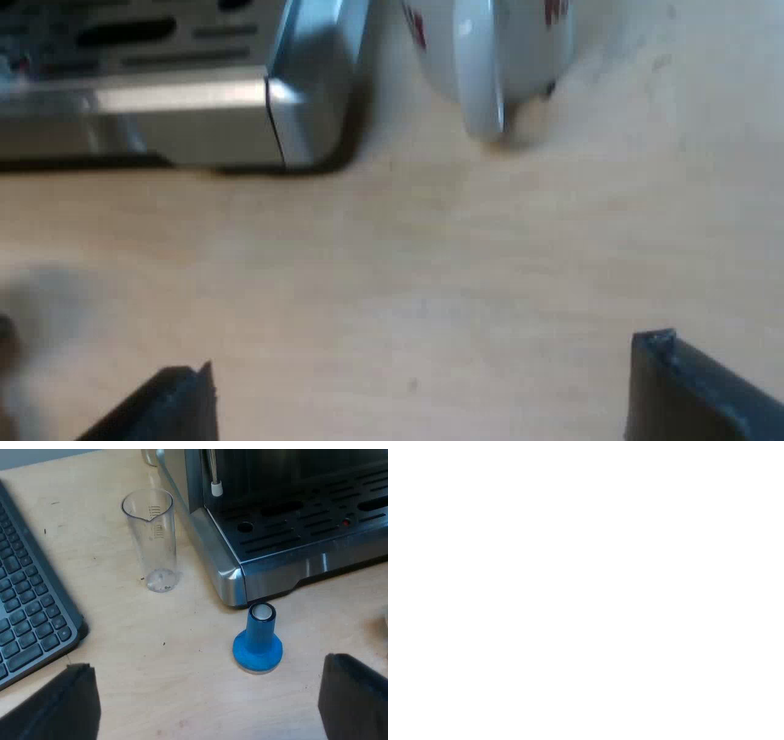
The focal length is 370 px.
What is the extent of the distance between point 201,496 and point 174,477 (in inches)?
2.88

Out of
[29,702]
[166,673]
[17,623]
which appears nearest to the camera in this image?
[29,702]

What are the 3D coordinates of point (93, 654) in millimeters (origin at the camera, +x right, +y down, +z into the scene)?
(-113, 55, 394)

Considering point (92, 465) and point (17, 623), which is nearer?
point (17, 623)

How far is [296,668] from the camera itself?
0.371 metres

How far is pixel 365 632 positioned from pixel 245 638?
0.134 meters

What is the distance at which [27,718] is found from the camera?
0.084 metres

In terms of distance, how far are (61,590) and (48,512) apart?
0.624 feet

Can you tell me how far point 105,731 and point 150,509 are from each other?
23.0 centimetres

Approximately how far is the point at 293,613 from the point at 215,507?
0.529 ft

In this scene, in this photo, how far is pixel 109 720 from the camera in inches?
13.62

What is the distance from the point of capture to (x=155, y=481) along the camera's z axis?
604mm

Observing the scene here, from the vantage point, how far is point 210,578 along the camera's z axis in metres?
0.454

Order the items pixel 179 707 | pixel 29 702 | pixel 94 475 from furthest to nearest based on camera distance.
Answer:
pixel 94 475, pixel 179 707, pixel 29 702

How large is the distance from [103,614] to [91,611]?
0.016 meters

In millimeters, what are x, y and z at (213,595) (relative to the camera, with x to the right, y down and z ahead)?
(17, -11, 439)

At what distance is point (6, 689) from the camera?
1.223 feet

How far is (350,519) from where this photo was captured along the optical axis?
1.405ft

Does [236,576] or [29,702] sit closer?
[29,702]

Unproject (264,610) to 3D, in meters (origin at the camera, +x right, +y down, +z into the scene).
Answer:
(0.059, 0.006, 0.331)

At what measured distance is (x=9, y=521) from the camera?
520 millimetres

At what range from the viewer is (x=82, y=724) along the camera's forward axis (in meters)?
0.105
